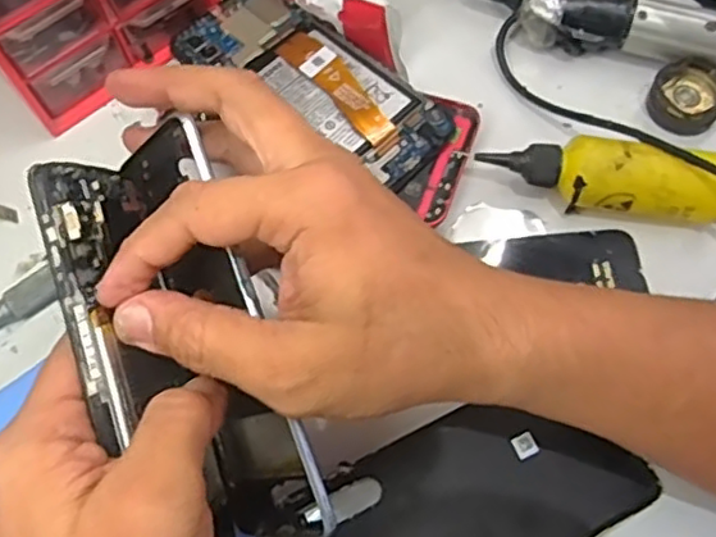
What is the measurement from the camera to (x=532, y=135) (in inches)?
15.84

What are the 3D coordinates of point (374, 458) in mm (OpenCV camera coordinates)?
(8, 82, 345)

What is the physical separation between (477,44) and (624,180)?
0.433ft

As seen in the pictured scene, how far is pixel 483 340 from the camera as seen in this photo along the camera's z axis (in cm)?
24.9

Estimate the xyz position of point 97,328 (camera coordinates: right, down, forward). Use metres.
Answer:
(-0.088, 0.019, 0.261)

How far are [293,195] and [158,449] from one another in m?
0.085

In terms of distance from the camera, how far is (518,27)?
16.37 inches

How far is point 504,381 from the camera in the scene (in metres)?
0.258

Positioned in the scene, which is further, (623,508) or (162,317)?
(623,508)

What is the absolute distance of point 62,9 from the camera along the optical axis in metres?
0.359

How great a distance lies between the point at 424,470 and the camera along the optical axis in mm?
342

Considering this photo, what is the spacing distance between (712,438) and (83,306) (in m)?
0.226

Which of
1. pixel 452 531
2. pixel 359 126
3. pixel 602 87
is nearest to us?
pixel 452 531

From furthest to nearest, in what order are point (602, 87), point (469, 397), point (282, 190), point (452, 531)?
point (602, 87), point (452, 531), point (469, 397), point (282, 190)

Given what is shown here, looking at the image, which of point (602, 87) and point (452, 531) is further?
point (602, 87)

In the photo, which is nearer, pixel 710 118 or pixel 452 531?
pixel 452 531

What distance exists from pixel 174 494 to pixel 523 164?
233 millimetres

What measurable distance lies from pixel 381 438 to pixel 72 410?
14.6 centimetres

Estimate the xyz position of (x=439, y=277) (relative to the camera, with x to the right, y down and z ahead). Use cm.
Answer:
(2.7, 0.2, 24.8)

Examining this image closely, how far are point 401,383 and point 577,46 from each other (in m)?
0.256

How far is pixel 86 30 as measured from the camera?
38.9 centimetres

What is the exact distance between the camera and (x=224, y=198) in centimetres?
24.3

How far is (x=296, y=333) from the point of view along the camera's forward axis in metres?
0.245
